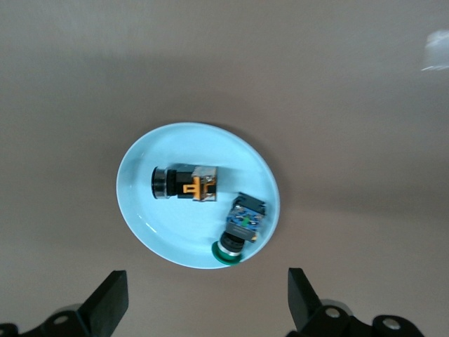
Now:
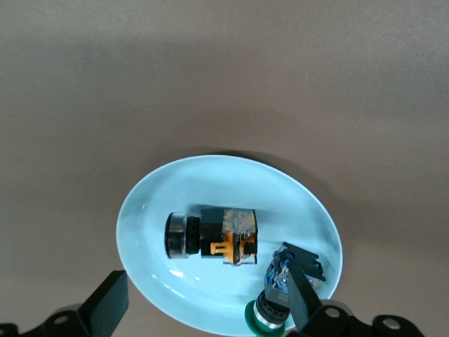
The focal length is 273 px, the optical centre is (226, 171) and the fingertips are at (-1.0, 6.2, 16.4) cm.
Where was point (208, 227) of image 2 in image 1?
[182, 173]
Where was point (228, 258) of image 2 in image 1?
[196, 197]
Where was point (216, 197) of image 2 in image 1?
[190, 157]
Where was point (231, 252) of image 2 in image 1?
[198, 191]
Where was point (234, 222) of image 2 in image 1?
[201, 172]
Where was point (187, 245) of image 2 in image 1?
[167, 188]
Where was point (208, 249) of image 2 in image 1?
[182, 189]
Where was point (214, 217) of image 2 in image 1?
[187, 169]
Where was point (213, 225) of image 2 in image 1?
[185, 172]
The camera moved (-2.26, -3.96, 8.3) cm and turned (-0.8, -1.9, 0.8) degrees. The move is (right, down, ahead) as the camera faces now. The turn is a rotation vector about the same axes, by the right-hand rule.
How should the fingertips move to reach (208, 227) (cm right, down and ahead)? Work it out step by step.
Match in image 1: (182, 173)
Lens distortion: small
Corrected for the turn = (182, 173) rotated by (0.8, 1.9, -0.8) degrees = (191, 170)
Parallax in y = 170 − 227 = -57 px
Pixels from centre = 170 − 171 = -1 px
Depth = (focal length × move down − pixels from centre × move ahead) / parallax = (273 × (-3.96) − (-1) × 8.3) / (-57) = (-1081.08 − (-8.3)) / (-57) = -1072.78 / (-57) = 18.8 cm
Right of the camera = (x − centre x) × depth / focal length = (208 − 226) × 18.8 / 273 = -1.2 cm
Down from the camera = (y − centre y) × depth / focal length = (227 − 171) × 18.8 / 273 = 3.9 cm
From the fingertips = (right, down, depth) − fingertips = (-1.2, 3.9, 18.8) − (-1.0, 6.2, 16.4) = (-0.2, -2.3, 2.4) cm
Between the fingers? no
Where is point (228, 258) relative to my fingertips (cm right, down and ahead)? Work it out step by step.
Match in image 1: (196, 197)
Lens distortion: small
Corrected for the turn = (196, 197) rotated by (0.8, 1.9, -0.8) degrees = (206, 193)
Parallax in y = 193 − 258 = -65 px
Pixels from centre = 193 − 171 = 22 px
Depth = (focal length × move down − pixels from centre × move ahead) / parallax = (273 × (-3.96) − 22 × 8.3) / (-65) = (-1081.08 − 182.6) / (-65) = -1263.68 / (-65) = 19.4 cm
Right of the camera = (x − centre x) × depth / focal length = (228 − 226) × 19.4 / 273 = 0.1 cm
Down from the camera = (y − centre y) × depth / focal length = (258 − 171) × 19.4 / 273 = 6.2 cm
From the fingertips = (right, down, depth) − fingertips = (0.1, 6.2, 19.4) − (-1.0, 6.2, 16.4) = (1.1, 0.0, 3.0) cm
Between the fingers? no
